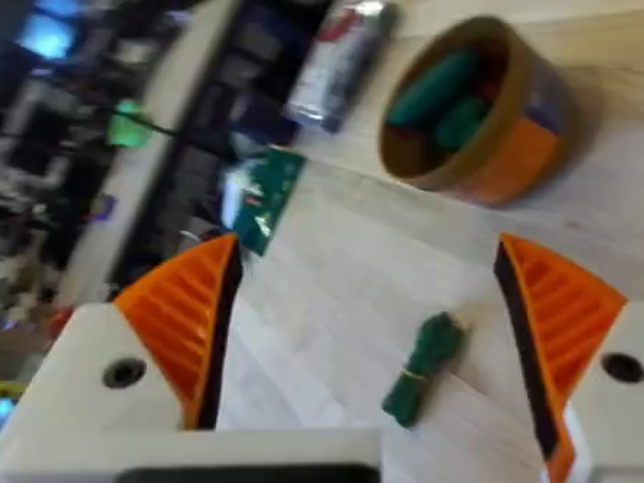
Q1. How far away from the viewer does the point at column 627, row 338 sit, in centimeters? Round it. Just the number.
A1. 12

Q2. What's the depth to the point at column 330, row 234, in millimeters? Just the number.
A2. 708

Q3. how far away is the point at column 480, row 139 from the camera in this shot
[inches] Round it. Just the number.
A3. 14

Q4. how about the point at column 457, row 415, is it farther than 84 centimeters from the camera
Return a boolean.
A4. False

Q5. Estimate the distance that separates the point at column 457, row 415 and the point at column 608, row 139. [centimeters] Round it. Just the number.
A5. 25

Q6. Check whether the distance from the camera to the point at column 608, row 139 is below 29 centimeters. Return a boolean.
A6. False

